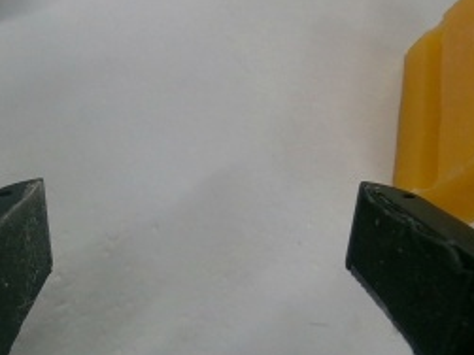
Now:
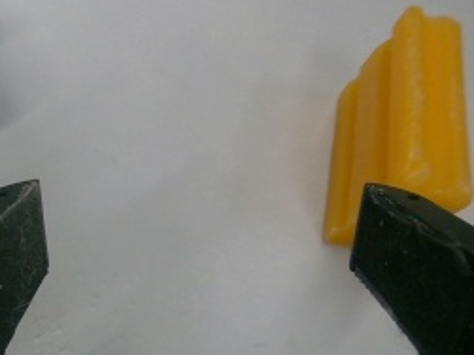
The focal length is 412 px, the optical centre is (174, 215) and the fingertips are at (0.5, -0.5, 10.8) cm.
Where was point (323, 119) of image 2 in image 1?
[391, 75]
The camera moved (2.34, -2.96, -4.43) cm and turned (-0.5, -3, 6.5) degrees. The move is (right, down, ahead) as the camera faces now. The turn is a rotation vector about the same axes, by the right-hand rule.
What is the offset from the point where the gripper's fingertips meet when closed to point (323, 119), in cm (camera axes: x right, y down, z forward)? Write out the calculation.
Match in image 1: (391, 75)
Lens distortion: small
With the camera's turn undone = (391, 75) rotated by (0.5, 3, -6.5) degrees = (402, 41)
Parallax in x = 402 - 323 = 79 px
Pixels from centre = 402 - 174 = 228 px
Depth = (focal length * move right - pixels from centre * move ahead) / parallax = (412 * 2.34 - 228 * (-4.43)) / 79 = (964.08 - (-1010.04)) / 79 = 1974.12 / 79 = 25.0 cm
Right of the camera = (x - centre x) * depth / focal length = (323 - 174) * 25.0 / 412 = 9.0 cm
Down from the camera = (y - centre y) * depth / focal length = (119 - 215) * 25.0 / 412 = -5.8 cm
Offset = (right, down, depth) - fingertips = (9.0, -5.8, 25.0) - (0.5, -0.5, 10.8) = (8.5, -5.3, 14.2) cm
Would closing now pinch that exact spot? no
